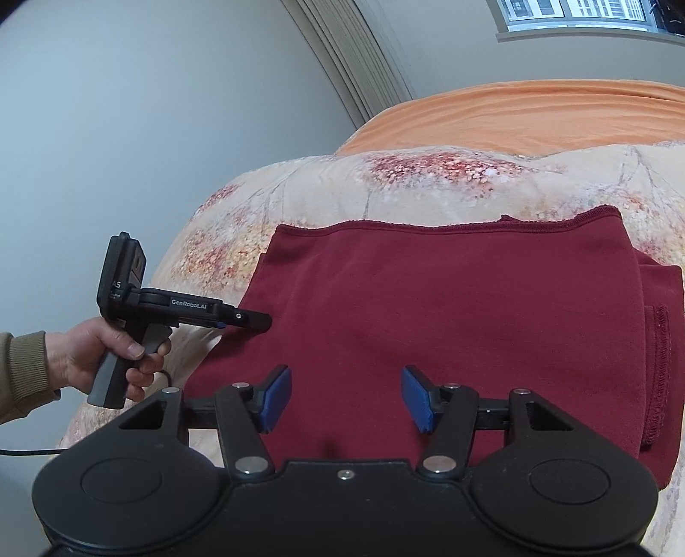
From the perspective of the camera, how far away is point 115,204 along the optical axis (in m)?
1.11

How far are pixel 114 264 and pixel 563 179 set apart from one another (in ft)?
1.50

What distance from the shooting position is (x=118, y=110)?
1.02 metres

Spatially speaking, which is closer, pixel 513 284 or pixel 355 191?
pixel 513 284

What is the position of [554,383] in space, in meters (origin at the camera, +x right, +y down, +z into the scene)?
(0.125, 0.054, 0.159)

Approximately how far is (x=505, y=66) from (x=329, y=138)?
1395 mm

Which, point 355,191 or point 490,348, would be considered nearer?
point 490,348

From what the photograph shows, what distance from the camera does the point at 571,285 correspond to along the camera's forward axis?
0.608ft

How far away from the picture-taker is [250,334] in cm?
32.7

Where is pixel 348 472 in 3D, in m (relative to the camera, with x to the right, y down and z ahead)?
(0.000, 0.034, 0.055)

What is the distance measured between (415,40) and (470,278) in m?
2.25

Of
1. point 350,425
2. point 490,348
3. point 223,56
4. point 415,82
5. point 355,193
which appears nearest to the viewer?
point 490,348

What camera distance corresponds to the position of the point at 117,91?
3.235 feet

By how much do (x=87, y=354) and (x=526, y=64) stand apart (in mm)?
2457

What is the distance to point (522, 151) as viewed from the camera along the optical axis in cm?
55.2

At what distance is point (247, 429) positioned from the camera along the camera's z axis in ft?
0.22

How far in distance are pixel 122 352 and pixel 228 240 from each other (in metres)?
0.28

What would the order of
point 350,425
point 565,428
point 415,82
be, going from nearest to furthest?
point 565,428 → point 350,425 → point 415,82

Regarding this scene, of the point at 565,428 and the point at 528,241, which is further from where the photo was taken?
the point at 528,241

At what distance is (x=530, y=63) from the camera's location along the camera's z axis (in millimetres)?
1433

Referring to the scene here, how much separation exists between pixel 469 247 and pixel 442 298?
70 mm

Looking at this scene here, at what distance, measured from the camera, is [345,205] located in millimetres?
410

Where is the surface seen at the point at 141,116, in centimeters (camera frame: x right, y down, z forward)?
(-98.9, -85.1, 112.1)
